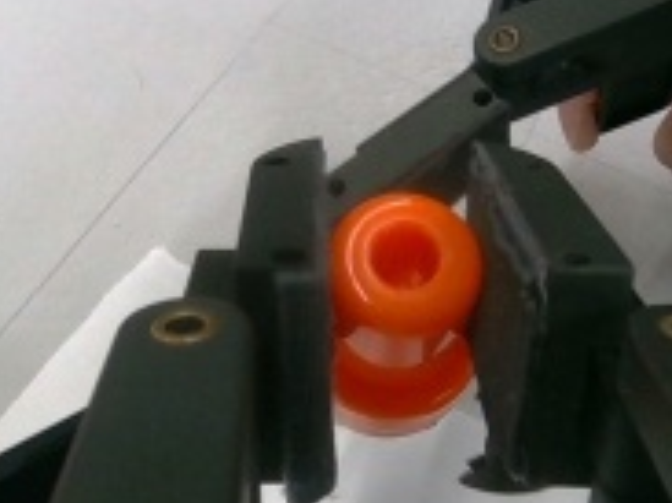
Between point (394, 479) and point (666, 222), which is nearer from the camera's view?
point (394, 479)

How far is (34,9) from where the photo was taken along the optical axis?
0.25m

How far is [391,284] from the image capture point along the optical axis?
10.2cm

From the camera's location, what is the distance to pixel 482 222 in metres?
0.10

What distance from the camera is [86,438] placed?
0.209ft

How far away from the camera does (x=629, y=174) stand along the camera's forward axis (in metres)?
0.24

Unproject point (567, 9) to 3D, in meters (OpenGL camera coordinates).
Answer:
(0.038, 0.040, -0.133)

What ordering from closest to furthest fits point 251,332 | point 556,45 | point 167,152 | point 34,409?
point 251,332 < point 556,45 < point 34,409 < point 167,152

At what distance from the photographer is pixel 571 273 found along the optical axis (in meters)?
0.08

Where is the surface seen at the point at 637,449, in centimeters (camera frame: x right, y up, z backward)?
(3.0, -2.0, -7.8)

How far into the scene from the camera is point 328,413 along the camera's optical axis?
0.09 metres

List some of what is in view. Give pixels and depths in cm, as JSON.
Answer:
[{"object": "round knob", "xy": [402, 262], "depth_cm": 10.4}]

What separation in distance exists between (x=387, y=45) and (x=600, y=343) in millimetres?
196

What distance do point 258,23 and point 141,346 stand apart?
204 millimetres

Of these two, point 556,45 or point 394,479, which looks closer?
point 556,45

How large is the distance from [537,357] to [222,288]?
0.120ft

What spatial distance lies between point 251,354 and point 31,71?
0.19 meters

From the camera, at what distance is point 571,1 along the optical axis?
133 millimetres
